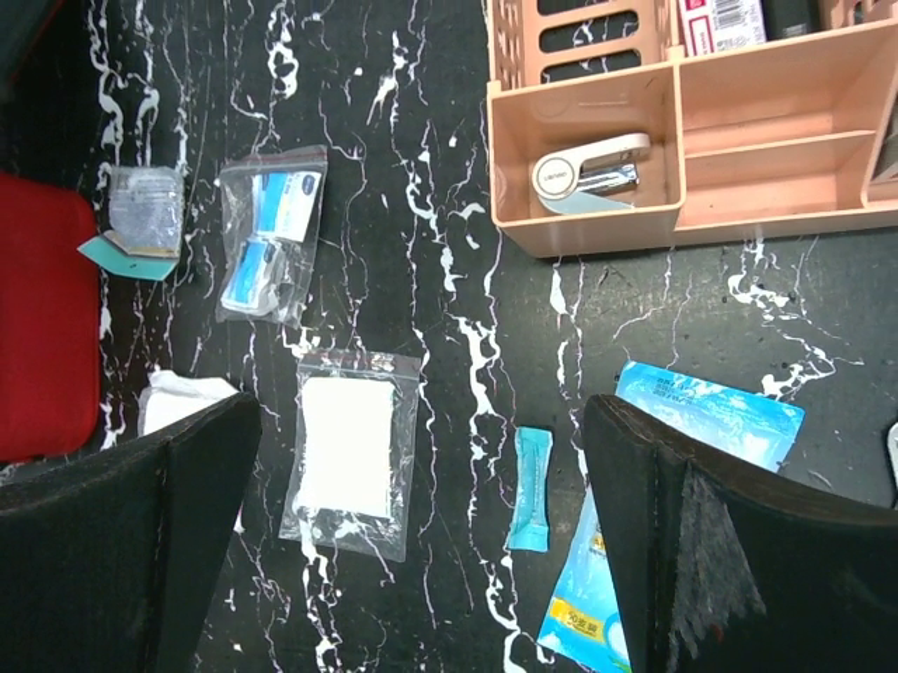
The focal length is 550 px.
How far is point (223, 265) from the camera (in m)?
0.414
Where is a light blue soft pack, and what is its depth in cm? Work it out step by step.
Location: (528, 533)
Edges: (527, 549), (536, 429)
Apparent span = √((536 - 527)² + (549 - 429)²) = 120 px
Physical span ≈ 7.4 cm
Depth = focal length · physical span / apparent span = 550 · 7.4 / 120 = 33.9 cm
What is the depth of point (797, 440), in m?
0.290
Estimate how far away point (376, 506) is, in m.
0.364
